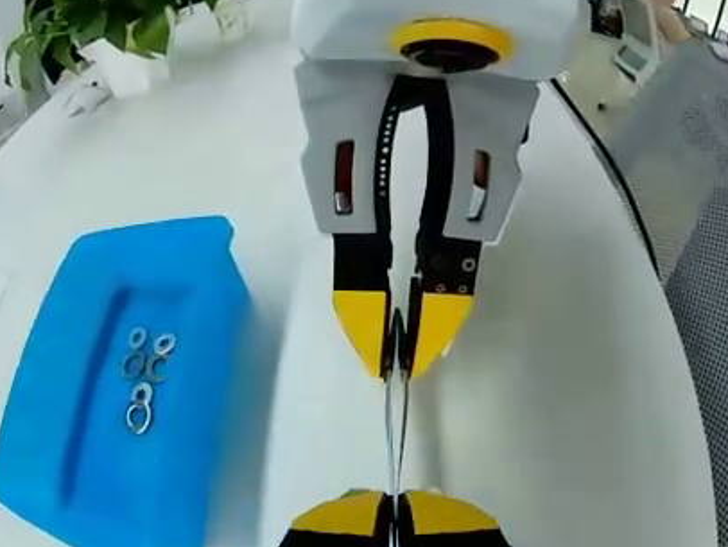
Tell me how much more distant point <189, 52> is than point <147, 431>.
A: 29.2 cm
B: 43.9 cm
B
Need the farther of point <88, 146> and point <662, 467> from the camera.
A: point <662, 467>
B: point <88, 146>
B
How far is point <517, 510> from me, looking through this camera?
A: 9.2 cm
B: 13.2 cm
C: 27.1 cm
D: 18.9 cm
B
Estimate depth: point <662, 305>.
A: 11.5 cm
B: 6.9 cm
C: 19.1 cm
C
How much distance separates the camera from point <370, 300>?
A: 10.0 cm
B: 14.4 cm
B
